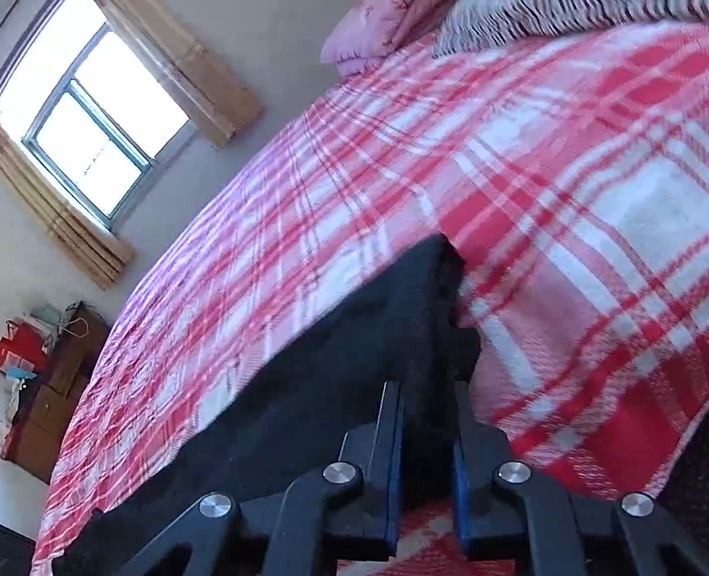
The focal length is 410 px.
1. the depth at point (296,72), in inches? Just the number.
82.4
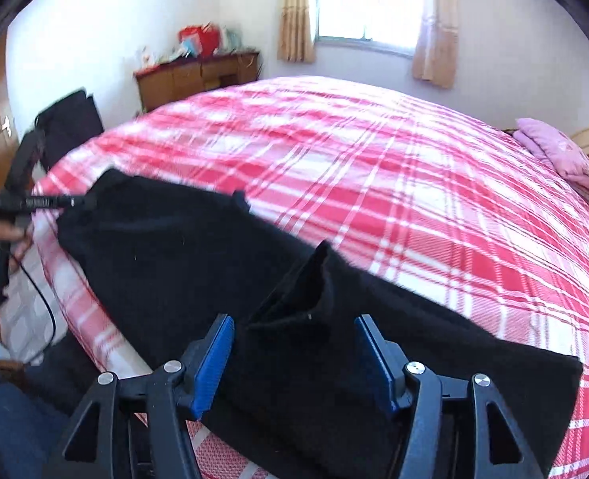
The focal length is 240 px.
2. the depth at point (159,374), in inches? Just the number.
2.4
